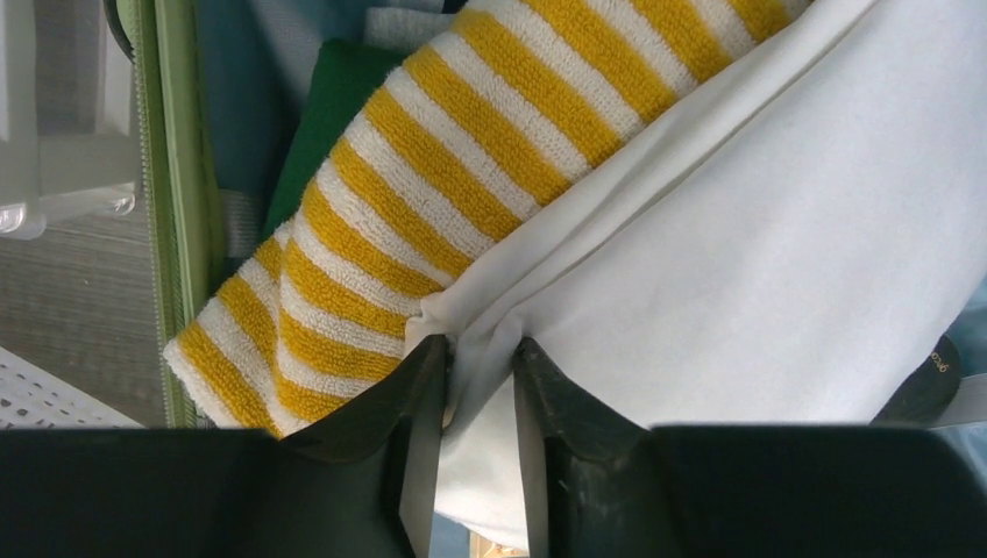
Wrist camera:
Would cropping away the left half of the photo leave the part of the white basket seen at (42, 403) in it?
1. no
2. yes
1.

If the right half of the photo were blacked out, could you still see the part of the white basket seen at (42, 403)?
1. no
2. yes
2.

